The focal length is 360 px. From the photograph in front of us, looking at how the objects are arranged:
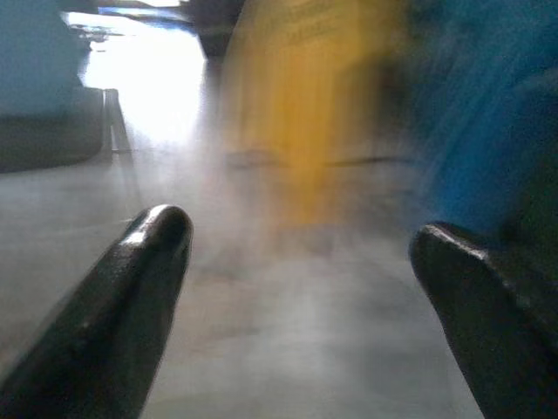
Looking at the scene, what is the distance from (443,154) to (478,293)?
100.8 cm

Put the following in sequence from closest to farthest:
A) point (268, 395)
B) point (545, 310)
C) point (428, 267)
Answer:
1. point (545, 310)
2. point (428, 267)
3. point (268, 395)

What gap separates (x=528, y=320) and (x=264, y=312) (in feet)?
2.952

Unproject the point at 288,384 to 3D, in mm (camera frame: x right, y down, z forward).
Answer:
(11, 400, 812)

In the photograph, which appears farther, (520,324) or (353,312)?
(353,312)

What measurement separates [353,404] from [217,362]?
1.060 ft

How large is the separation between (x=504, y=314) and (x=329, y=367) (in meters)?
0.851

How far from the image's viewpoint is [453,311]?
0.084 metres

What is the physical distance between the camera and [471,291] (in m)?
0.077

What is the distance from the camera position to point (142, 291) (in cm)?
6.9

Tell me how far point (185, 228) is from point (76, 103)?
32.92 inches

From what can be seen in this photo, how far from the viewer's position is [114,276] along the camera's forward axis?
66mm

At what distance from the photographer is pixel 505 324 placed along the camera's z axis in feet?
0.221

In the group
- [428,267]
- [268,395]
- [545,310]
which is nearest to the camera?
[545,310]

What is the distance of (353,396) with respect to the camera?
804 mm

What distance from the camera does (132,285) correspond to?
6.6 cm

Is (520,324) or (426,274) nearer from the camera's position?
(520,324)

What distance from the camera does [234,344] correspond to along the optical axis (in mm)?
863

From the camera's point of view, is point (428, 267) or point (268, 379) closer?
point (428, 267)

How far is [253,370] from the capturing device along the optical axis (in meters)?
0.827

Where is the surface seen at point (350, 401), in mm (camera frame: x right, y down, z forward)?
(149, 431, 798)

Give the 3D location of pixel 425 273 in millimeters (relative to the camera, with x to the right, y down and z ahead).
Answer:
(38, 17, 96)

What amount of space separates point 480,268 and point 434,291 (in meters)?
0.021
